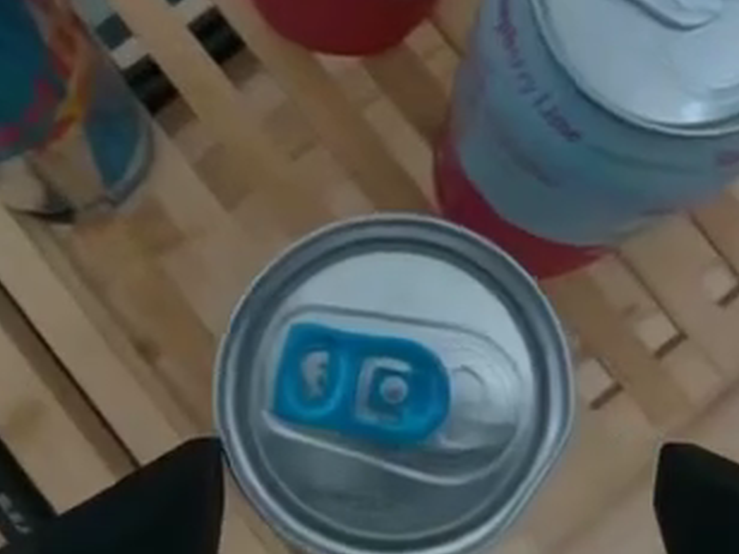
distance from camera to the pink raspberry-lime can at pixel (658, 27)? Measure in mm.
134 mm
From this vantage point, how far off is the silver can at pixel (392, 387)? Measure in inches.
4.4 in
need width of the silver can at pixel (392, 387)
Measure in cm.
5.1 cm
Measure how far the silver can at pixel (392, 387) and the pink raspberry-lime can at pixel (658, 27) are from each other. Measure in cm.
8.0 cm
